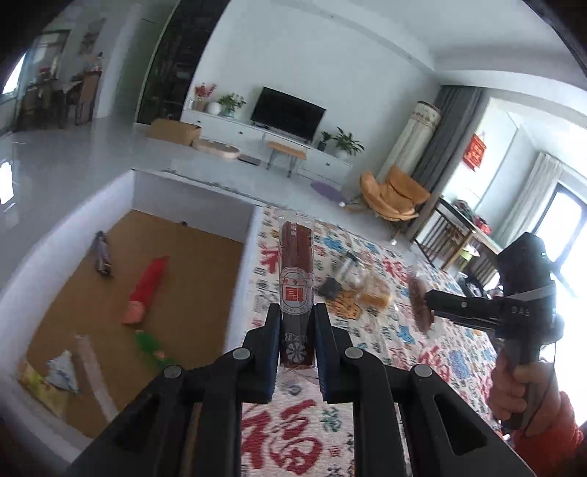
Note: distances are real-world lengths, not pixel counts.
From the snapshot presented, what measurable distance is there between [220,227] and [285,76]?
2.735m

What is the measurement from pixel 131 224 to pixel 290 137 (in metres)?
2.673

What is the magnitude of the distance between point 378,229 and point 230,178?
1.611 metres

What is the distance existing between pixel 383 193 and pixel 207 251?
2331mm

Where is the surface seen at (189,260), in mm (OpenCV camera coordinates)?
(-196, 15, 379)

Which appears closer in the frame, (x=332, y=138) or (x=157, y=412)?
(x=157, y=412)

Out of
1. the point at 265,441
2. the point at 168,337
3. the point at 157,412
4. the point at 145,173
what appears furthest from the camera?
the point at 145,173

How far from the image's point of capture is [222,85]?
2179 mm

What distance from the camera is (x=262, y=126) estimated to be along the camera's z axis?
254.3 centimetres

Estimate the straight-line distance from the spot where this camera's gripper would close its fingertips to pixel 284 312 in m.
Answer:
0.007

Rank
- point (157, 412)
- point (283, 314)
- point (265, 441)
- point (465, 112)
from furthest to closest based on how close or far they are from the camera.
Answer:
point (465, 112), point (265, 441), point (283, 314), point (157, 412)

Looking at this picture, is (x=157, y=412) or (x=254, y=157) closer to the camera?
(x=157, y=412)

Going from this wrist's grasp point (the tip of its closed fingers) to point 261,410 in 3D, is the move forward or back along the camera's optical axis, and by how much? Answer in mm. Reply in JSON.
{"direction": "forward", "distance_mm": 109}

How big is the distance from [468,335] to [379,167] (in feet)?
9.107

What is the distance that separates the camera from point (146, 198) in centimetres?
40.0

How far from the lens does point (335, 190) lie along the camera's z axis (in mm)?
2843

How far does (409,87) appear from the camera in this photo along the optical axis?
2.173m

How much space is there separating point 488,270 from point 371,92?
2960mm

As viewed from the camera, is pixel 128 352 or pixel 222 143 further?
pixel 222 143

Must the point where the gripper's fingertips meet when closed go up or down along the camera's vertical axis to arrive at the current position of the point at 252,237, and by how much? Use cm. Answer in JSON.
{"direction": "up", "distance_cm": 5.8}

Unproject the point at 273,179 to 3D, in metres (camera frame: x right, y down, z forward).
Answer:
(-0.253, -0.776, 2.309)

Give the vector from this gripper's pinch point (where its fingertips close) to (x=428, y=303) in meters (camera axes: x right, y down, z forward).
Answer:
(0.134, 0.017, 0.068)

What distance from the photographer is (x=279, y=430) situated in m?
0.223

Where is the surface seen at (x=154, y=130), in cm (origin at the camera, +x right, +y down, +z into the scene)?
(-172.5, -147.8, 203.5)

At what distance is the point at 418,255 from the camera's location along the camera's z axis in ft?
7.463

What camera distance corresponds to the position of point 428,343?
1.534ft

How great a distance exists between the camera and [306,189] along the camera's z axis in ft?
7.997
